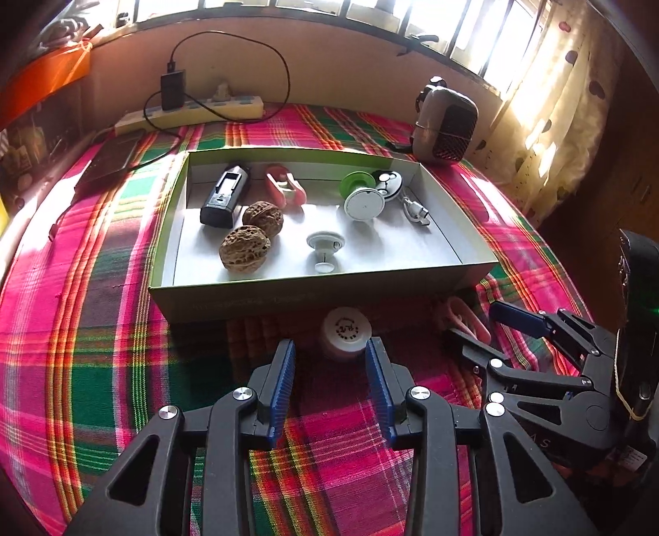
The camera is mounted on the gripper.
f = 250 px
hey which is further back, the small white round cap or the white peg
The white peg.
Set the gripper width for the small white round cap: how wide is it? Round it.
3 centimetres.
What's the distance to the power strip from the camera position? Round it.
29 centimetres.
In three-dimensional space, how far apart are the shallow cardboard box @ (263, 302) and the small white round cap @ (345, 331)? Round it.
5 centimetres.
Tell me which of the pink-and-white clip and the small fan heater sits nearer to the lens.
The pink-and-white clip.
